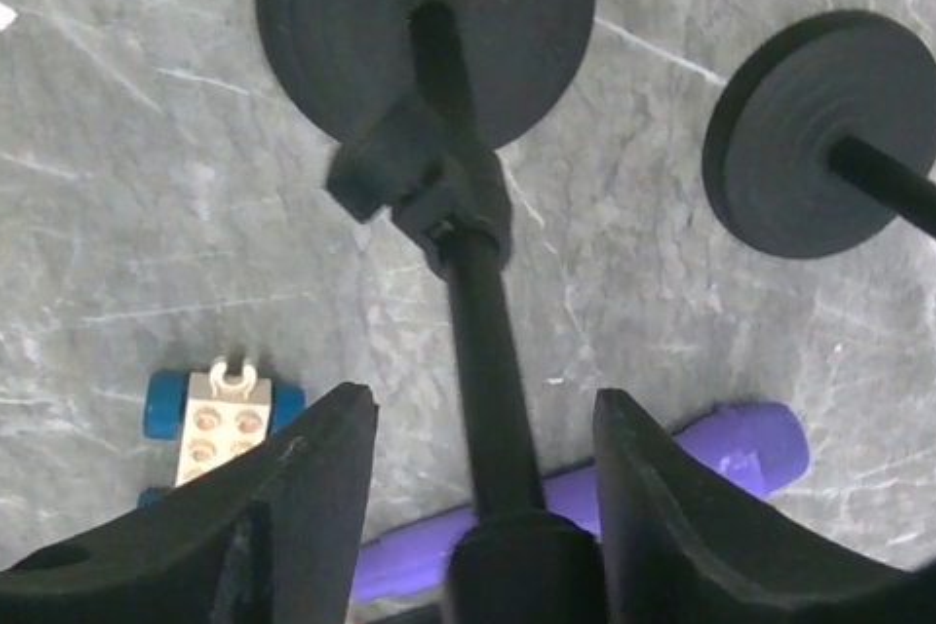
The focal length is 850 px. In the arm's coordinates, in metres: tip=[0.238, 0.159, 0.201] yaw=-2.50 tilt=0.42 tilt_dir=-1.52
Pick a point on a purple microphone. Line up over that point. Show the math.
Purple microphone: at (745, 441)
Going straight down, the gripper lands at: (478, 402)
Gap right in the image ≈ 0.162 m
Gap up in the image ≈ -0.173 m
Image right, in the arm's axes = (cos(yaw), sin(yaw)) = (cos(-2.50), sin(-2.50)) = (-0.801, -0.598)
Image up, in the arm's axes = (-sin(yaw), cos(yaw)) = (0.598, -0.801)
Move = gap right * image right + gap up * image up = 0.162 * (-0.801, -0.598) + (-0.173) * (0.598, -0.801) = (-0.233, 0.042) m
Target = tip + move = (0.238, 0.159) + (-0.233, 0.042) = (0.005, 0.201) m
Distance to move = sqrt((-0.233)^2 + 0.042^2) = 0.237 m
Lined up before the move (within 0.02 m)? 0.237 >= 0.02, so no
